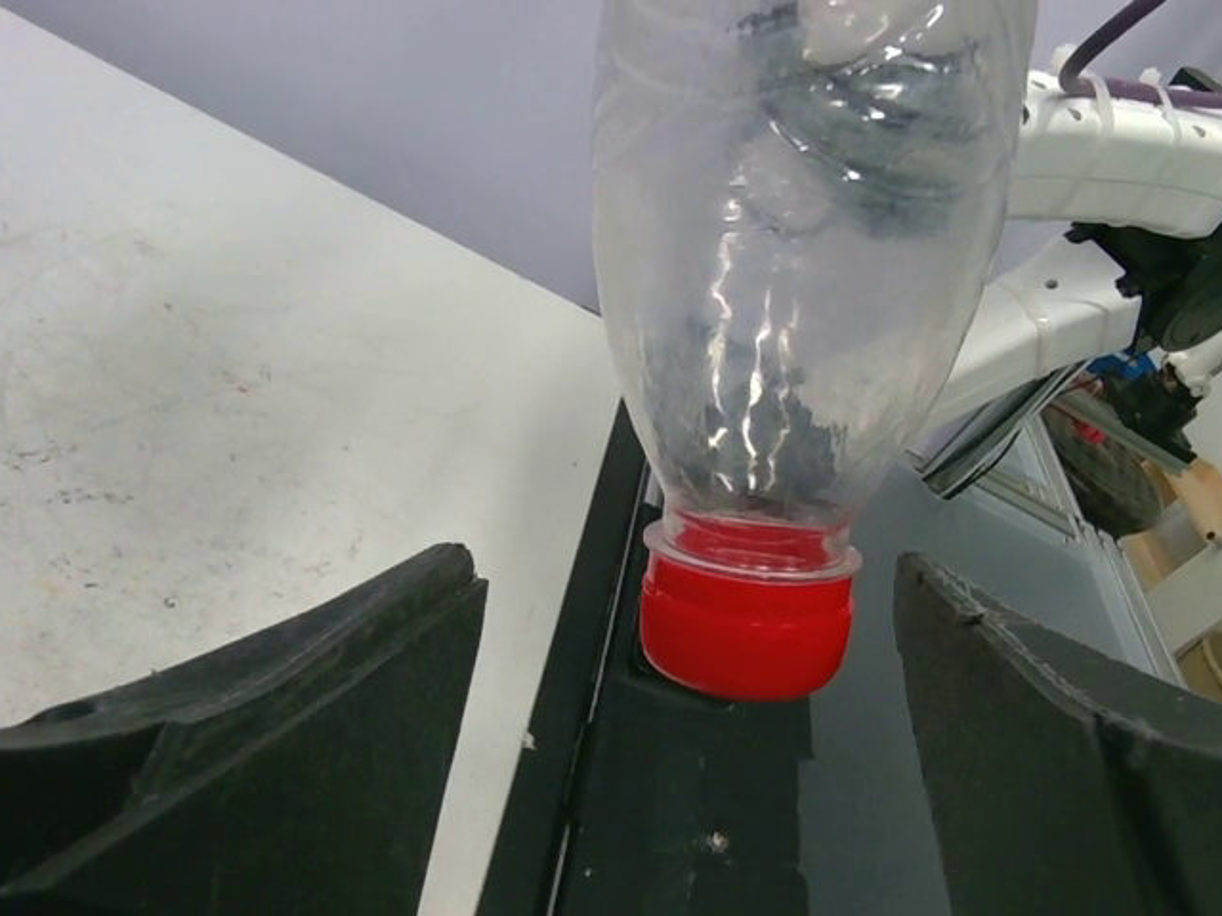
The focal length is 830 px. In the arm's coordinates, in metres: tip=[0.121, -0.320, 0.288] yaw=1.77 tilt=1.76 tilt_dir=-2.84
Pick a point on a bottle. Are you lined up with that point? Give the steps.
Bottle: pixel (793, 268)
Going straight down, the gripper lands at: (681, 561)
Error right in the picture ≈ -0.013 m (measured parallel to the ground, though from here the point appears right of the landing spot)
Error up in the picture ≈ 0.003 m
Picture right, in the arm's axes = (cos(yaw), sin(yaw)) = (cos(1.77), sin(1.77)) = (-0.198, 0.980)
Picture up, in the arm's axes = (-sin(yaw), cos(yaw)) = (-0.980, -0.198)
Move = error right × picture right + error up × picture up = -0.013 × (-0.198, 0.980) + 0.003 × (-0.980, -0.198) = (0.000, -0.013) m
Goal = tip + move = (0.121, -0.320) + (0.000, -0.013) = (0.121, -0.333) m
Length of the move = √(0.000² + (-0.013)²) = 0.013 m
Lined up (within 0.02 m)? 0.013 < 0.02, so yes
